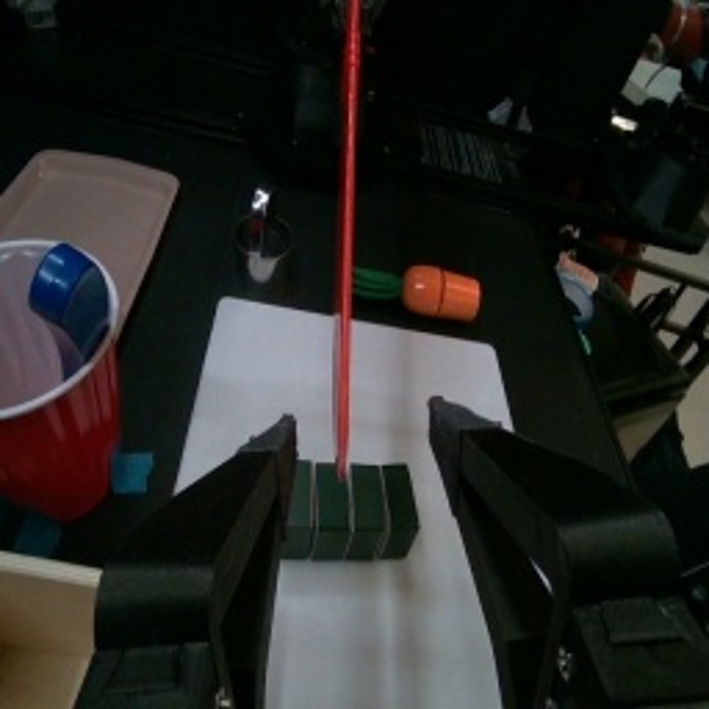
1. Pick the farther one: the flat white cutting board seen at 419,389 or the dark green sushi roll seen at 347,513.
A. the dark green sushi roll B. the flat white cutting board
B. the flat white cutting board
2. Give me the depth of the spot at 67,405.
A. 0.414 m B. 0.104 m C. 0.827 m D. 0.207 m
D. 0.207 m
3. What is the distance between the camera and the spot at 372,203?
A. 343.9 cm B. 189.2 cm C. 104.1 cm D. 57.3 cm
D. 57.3 cm
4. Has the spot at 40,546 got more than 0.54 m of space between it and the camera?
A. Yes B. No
B. No
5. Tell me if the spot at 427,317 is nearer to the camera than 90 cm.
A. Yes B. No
A. Yes
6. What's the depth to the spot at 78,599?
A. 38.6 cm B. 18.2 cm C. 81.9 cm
B. 18.2 cm
